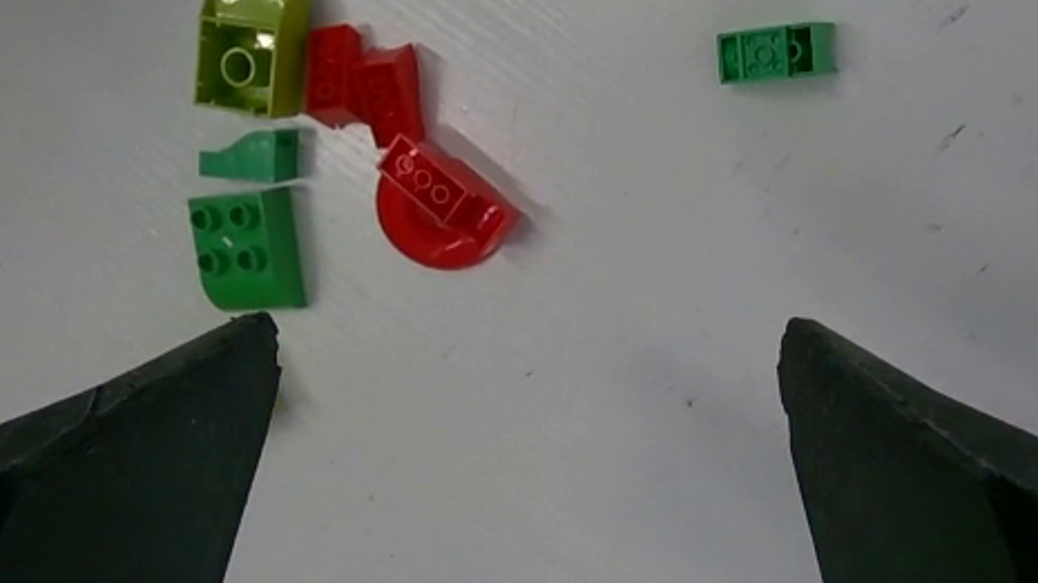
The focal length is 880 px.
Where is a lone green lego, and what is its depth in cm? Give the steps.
Location: (775, 52)
Opposite edges: (717, 61), (836, 45)
Apparent size = sqrt((836 - 717)^2 + (61 - 45)^2) = 120 px
Real size: about 3.6 cm
Depth = focal length * real size / apparent size = 880 * 3.6 / 120 = 26.4 cm
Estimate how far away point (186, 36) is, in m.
0.331
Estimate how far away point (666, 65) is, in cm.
29.0
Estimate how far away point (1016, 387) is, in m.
0.279
